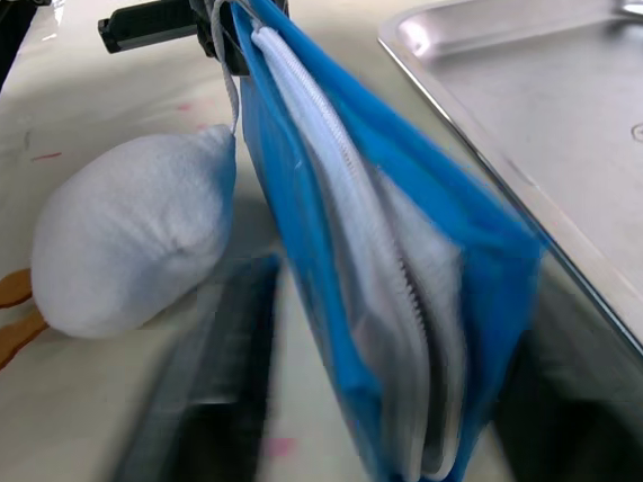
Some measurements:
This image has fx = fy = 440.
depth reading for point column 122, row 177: 13.8 cm
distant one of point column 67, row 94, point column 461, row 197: Point column 67, row 94
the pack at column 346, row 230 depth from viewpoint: 7.5 cm
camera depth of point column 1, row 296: 17.1 cm
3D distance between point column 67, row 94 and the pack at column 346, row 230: 31.3 cm
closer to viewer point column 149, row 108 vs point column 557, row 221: Point column 557, row 221
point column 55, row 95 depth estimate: 30.9 cm
